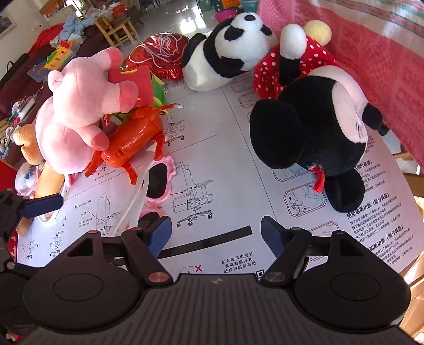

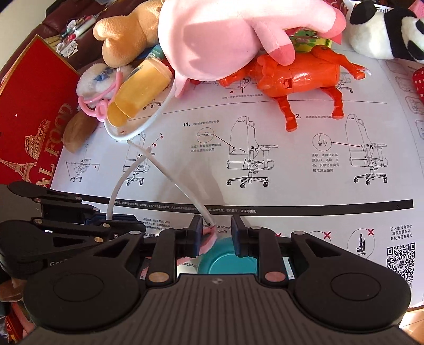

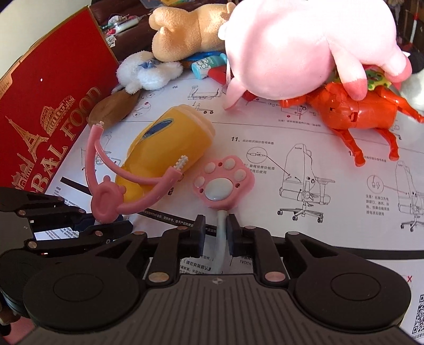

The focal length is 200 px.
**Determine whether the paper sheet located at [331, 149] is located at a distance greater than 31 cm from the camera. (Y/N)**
N

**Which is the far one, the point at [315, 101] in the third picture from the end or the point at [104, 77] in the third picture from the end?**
point at [104, 77] in the third picture from the end

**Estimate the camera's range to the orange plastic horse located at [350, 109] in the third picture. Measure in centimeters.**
15.6

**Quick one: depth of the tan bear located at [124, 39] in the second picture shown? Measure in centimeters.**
25.0

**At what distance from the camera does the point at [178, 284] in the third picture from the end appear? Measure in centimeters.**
5.3

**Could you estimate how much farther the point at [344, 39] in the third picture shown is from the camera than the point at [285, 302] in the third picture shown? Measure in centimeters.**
7.0

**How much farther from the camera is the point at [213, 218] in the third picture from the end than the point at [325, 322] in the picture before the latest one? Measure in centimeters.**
16.9

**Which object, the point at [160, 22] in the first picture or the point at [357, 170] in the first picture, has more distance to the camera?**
point at [160, 22] in the first picture

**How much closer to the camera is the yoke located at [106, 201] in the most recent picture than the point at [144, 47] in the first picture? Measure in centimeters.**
15.5

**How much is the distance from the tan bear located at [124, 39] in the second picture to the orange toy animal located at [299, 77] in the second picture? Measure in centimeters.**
28.0

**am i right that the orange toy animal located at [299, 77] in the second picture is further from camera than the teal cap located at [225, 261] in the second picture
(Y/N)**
Y

